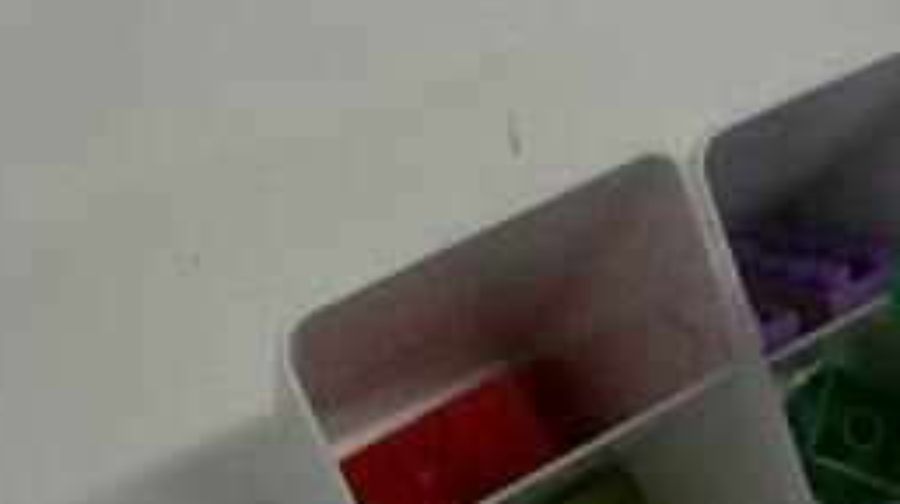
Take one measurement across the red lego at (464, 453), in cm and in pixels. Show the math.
Real size ~ 2.6 cm
Endpoints: (439, 406), (487, 495)
Size in pixels = sqrt((487 - 439)**2 + (495 - 406)**2) = 101 px
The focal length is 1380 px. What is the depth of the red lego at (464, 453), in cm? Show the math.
Distance = focal length * real size / size in pixels = 1380 * 2.6 / 101 = 35.5 cm
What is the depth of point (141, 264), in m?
0.39
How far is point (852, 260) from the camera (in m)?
0.39
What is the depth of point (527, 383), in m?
0.39
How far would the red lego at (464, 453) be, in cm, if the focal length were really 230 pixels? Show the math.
Distance = focal length * real size / size in pixels = 230 * 2.6 / 101 = 5.9 cm
